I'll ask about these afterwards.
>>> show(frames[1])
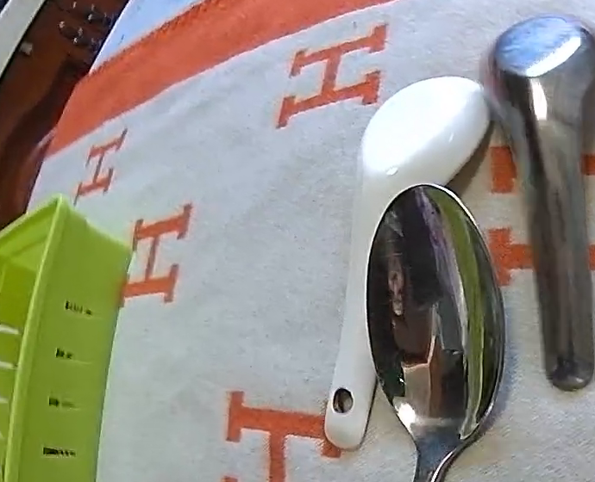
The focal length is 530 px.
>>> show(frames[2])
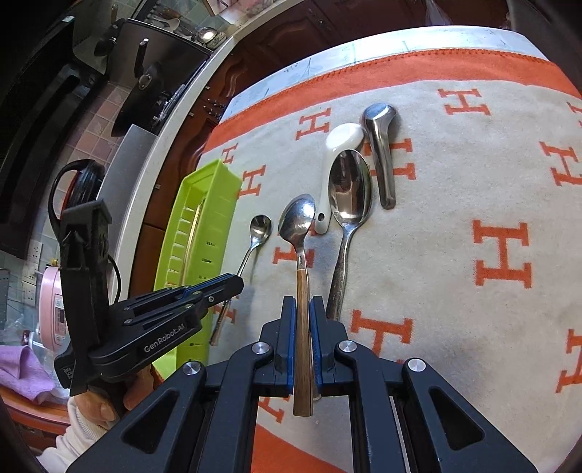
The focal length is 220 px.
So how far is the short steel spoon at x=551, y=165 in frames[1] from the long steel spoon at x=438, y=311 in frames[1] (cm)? I get 4.3 cm.
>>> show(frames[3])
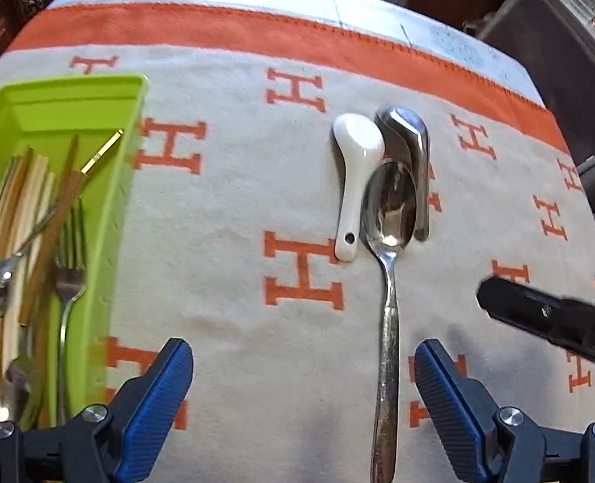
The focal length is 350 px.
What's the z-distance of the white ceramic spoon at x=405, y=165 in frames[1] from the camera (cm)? The camera is 13.6 cm from the white ceramic spoon at x=405, y=165 in frames[1].
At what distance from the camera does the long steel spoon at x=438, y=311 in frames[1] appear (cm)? About 11.5 cm.
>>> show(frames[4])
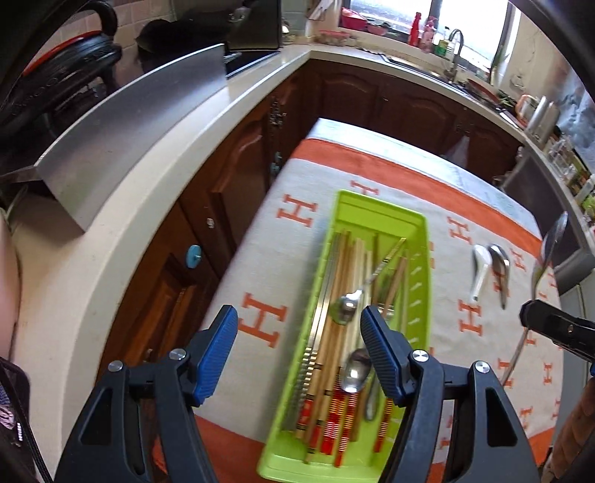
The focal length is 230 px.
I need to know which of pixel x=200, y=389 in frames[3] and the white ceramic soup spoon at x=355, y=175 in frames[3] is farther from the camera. Farther: the white ceramic soup spoon at x=355, y=175 in frames[3]
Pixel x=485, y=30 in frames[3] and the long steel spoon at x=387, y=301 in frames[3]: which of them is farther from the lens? Pixel x=485, y=30 in frames[3] is farther.
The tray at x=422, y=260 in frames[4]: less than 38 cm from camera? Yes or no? yes
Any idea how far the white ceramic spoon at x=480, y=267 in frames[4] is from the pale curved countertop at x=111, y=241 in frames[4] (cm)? I'd say 44.7 cm.
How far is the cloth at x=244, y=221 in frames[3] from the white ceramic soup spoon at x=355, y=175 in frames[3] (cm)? Close to 7.7 cm.
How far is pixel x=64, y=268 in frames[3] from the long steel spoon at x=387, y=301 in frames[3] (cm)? Just about 19.3 cm.
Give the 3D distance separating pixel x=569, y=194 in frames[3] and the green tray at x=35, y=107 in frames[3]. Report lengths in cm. Estimated: 51.5 cm.
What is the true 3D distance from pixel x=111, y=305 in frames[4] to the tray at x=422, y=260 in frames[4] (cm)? That's roughly 31.3 cm.
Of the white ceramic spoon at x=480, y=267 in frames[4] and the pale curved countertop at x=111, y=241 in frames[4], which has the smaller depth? The pale curved countertop sits closer.
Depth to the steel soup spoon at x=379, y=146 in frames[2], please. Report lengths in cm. About 15.7 cm from the camera.
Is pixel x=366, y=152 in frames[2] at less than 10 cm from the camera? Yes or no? no
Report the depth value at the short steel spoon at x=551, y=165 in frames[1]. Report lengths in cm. Somewhere near 11.1 cm.
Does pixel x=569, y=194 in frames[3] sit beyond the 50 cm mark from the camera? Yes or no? no
